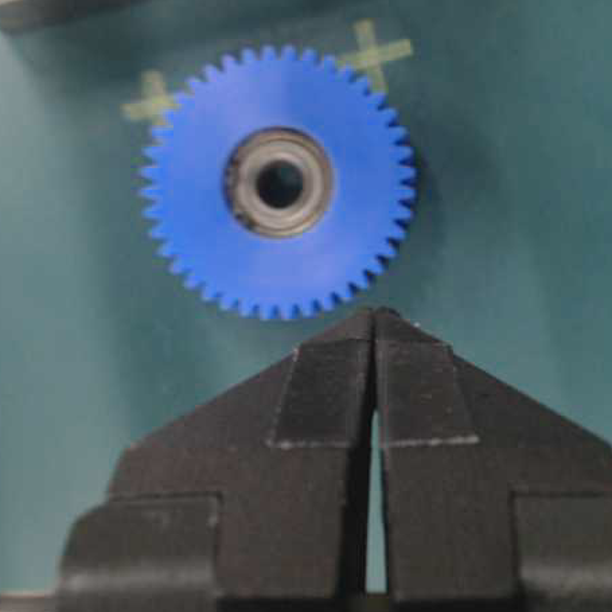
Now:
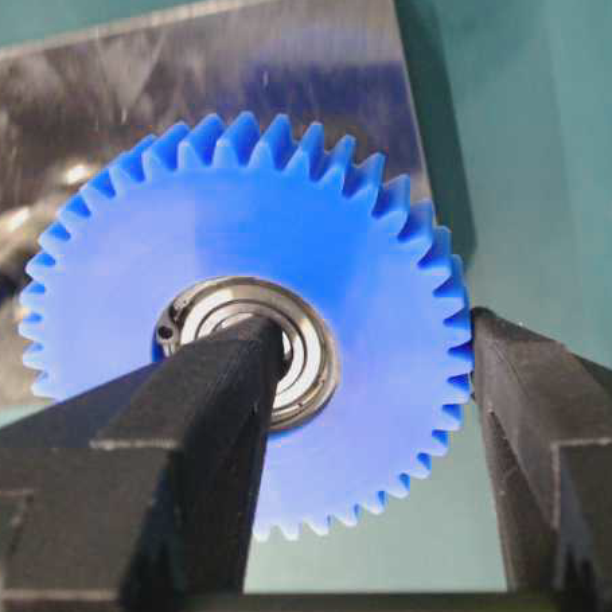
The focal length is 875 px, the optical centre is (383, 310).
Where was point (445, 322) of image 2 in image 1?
moved
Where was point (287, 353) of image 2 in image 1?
moved
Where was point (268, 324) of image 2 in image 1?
moved
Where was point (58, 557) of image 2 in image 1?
on the gripper
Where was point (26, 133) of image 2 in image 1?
out of view
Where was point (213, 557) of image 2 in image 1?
on the gripper
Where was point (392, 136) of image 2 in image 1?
out of view
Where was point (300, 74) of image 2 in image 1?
out of view
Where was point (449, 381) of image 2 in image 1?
moved
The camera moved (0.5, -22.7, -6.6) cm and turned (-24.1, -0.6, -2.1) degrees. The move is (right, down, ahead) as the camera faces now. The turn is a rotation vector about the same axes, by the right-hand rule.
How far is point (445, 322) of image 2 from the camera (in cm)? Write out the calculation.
In image 1: it moved, so can't triangulate
Depth by eye ~ 15.4 cm
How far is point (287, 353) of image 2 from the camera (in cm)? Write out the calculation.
In image 1: it moved, so can't triangulate
Depth by eye ~ 15.8 cm
